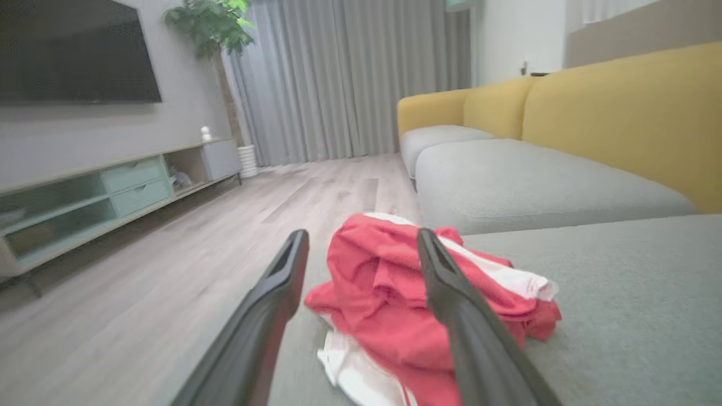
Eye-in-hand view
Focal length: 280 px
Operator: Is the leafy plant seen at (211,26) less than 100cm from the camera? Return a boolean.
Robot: false
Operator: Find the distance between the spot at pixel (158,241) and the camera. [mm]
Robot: 1684mm
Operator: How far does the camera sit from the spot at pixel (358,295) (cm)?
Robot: 24.5cm
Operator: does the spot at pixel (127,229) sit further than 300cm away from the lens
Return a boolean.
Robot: false
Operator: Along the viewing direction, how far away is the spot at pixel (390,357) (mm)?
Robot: 209mm
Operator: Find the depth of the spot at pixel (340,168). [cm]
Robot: 309.4cm
